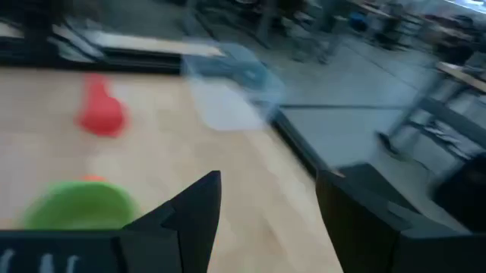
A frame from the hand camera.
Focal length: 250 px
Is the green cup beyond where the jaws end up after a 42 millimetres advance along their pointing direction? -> yes
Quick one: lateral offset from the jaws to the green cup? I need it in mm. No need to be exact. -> 146 millimetres left
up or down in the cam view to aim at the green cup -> down
